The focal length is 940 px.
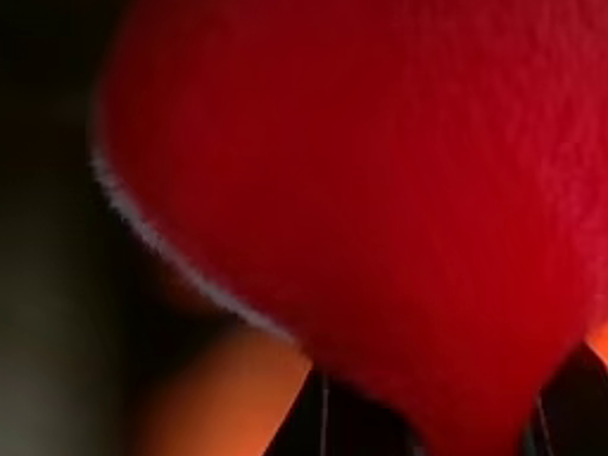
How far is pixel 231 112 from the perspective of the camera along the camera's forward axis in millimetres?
77

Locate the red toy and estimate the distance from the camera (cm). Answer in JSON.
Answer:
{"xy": [402, 138], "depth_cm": 7.0}

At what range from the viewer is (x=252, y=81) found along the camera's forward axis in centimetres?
7.7

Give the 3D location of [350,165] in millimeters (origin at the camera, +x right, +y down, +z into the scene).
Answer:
(4, -5, 72)

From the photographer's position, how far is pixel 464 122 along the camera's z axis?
0.070 meters

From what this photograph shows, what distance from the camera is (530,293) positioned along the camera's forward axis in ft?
0.225

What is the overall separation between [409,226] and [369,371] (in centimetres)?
1.1

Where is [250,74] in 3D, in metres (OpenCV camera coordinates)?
(-0.004, -0.012, 0.077)

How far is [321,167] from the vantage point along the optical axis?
73 millimetres

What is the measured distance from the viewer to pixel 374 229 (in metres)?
0.070

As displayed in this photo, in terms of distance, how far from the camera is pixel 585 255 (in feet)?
0.233

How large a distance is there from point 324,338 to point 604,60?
0.033m

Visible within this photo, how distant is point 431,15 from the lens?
7.4 centimetres
